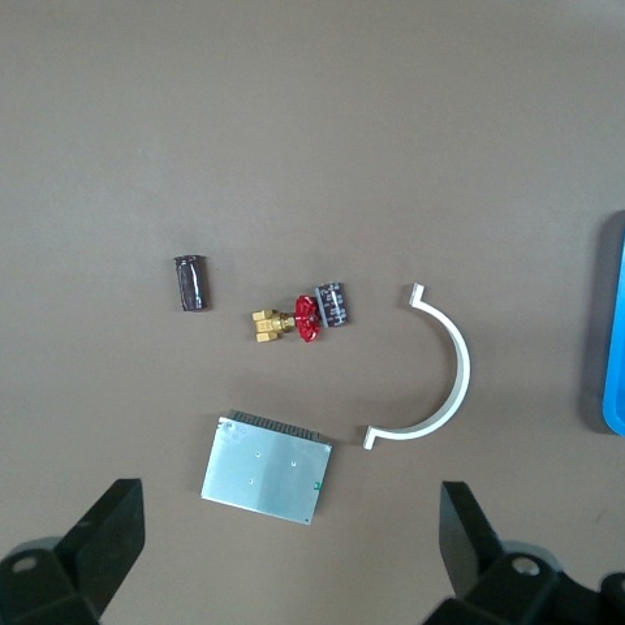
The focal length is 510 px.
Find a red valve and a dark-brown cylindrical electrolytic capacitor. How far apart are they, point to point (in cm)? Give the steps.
Red valve: pixel (309, 322), depth ≈ 55.2 cm
Dark-brown cylindrical electrolytic capacitor: pixel (190, 266), depth ≈ 56.3 cm
Offset across the image ≈ 14.6 cm
Depth offset = 56.3 - 55.2 = 1.1 cm
Total distance = sqrt(offset across the image^2 + depth offset^2) = sqrt(14.6^2 + 1.1^2) = 14.6 cm
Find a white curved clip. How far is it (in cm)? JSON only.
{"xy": [451, 406], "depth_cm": 57.6}
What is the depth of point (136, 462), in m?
0.609
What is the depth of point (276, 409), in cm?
60.2
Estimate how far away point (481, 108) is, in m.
0.570
